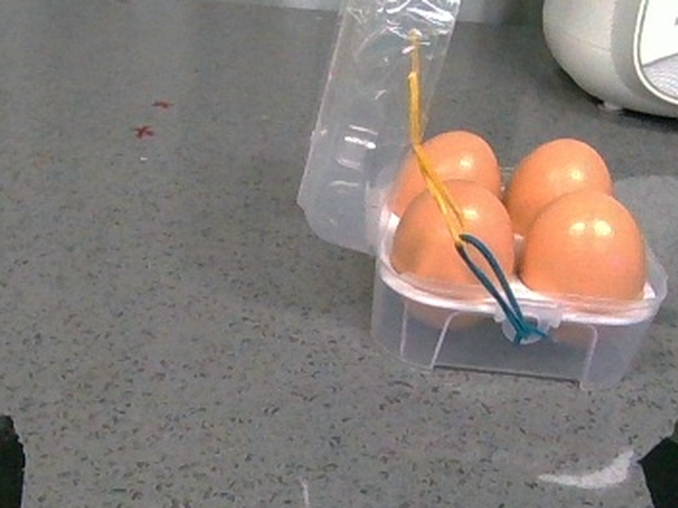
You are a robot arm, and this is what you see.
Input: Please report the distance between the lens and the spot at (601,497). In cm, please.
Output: 22.8 cm
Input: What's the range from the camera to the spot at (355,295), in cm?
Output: 30.7 cm
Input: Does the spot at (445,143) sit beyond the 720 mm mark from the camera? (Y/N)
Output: N
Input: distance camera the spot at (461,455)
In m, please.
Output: 0.237 m
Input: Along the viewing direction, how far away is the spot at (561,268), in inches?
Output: 10.2 in
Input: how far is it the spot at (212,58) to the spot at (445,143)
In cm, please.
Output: 32.1 cm
